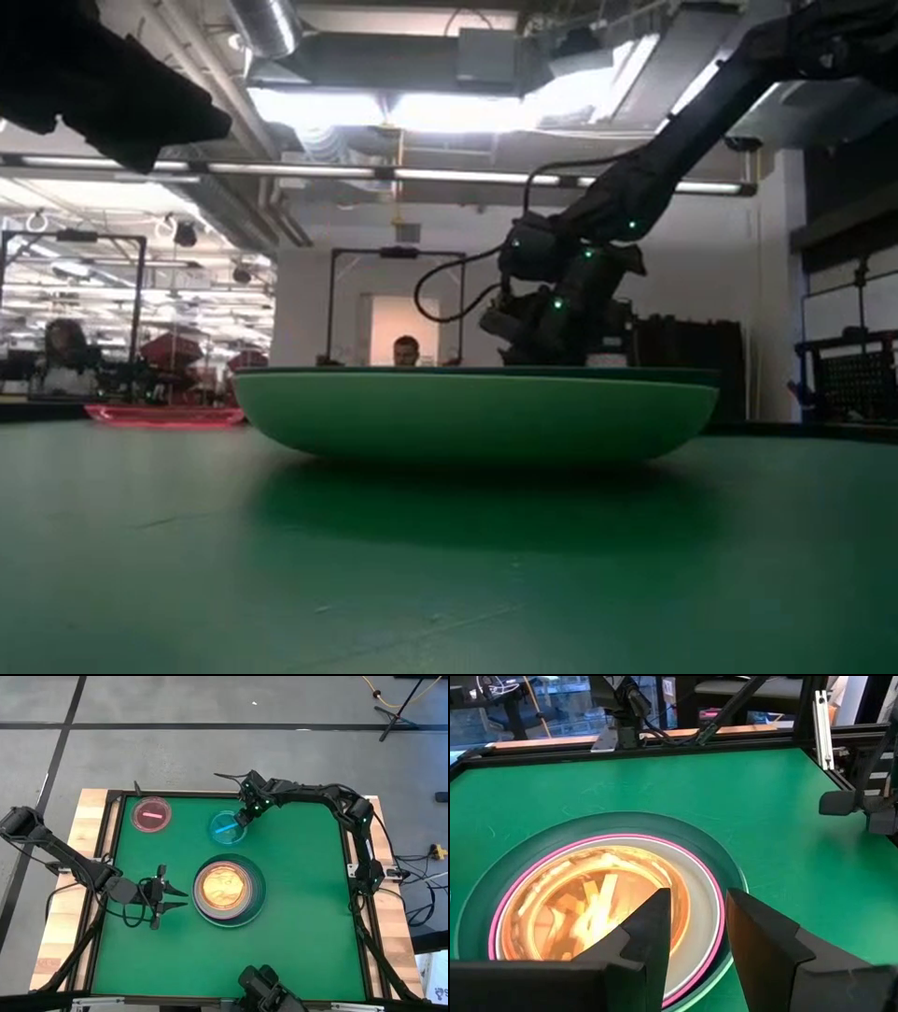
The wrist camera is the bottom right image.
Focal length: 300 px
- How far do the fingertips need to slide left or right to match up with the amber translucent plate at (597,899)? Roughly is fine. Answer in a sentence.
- Lining my fingers up with the amber translucent plate at (597,899) takes a sideways move of 8 centimeters left.
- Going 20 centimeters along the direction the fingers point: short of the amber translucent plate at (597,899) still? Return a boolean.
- False
